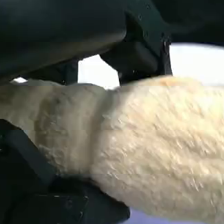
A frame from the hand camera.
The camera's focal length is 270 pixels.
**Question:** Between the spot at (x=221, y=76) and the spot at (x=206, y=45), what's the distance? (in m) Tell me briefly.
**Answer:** The estimated distance from the spot at (x=206, y=45) to the spot at (x=221, y=76) is 0.388 m.

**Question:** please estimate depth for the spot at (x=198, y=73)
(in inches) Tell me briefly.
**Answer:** The spot at (x=198, y=73) has a depth from the camera of 15.8 in.

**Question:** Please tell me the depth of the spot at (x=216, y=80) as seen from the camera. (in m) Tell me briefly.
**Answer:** The spot at (x=216, y=80) appears at a camera distance of 0.392 m.

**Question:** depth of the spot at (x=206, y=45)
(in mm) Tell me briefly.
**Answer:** The distance between the lens and the spot at (x=206, y=45) is 750 mm.

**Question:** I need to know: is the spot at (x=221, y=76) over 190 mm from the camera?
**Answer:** yes

